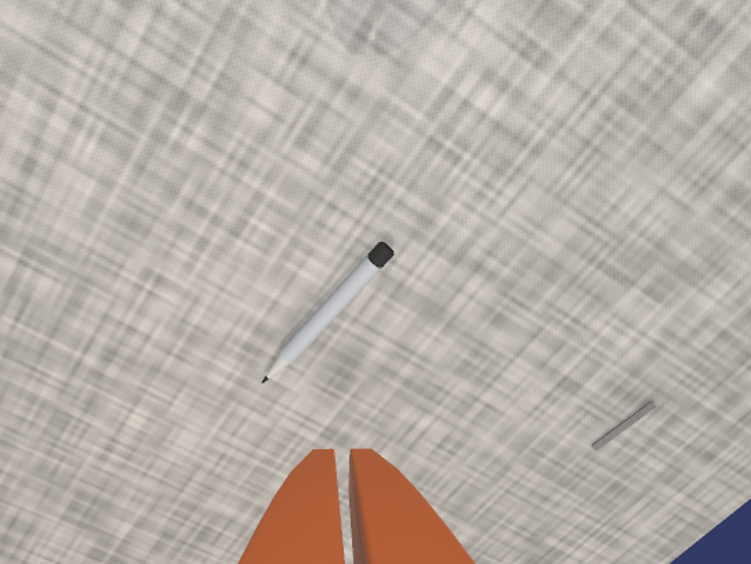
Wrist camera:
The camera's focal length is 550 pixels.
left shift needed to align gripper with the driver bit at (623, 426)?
no
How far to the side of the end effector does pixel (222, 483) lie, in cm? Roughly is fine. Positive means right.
-6
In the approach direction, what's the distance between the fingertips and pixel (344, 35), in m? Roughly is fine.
0.16
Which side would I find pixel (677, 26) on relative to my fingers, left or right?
right
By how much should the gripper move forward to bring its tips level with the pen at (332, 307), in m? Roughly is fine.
0.14
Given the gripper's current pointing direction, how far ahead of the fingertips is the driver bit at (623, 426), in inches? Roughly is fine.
6
